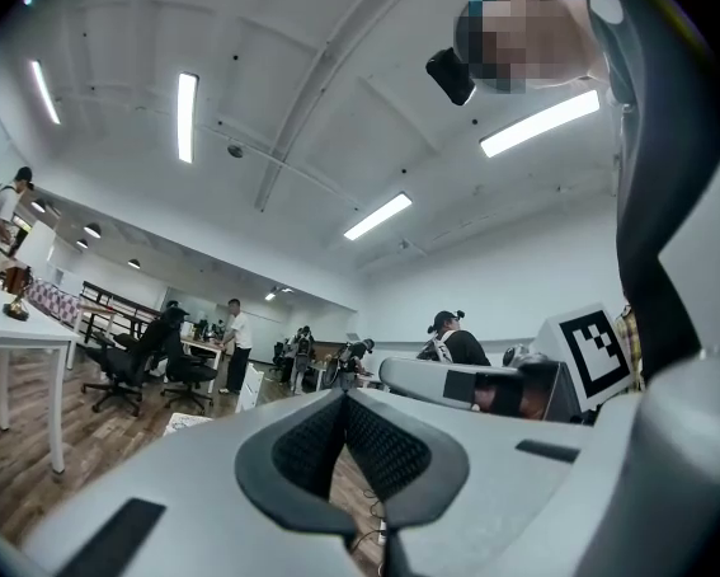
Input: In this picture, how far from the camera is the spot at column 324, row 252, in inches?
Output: Somewhere near 160.0 in.
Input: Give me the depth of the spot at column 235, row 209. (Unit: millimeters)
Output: About 3009 mm from the camera.
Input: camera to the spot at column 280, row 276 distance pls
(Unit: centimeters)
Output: 335.0 cm, roughly.
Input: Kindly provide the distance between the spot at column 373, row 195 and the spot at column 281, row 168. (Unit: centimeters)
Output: It comes to 147.4 cm.
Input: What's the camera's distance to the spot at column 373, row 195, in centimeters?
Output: About 279.5 cm.
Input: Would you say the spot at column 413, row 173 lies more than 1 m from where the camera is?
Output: Yes
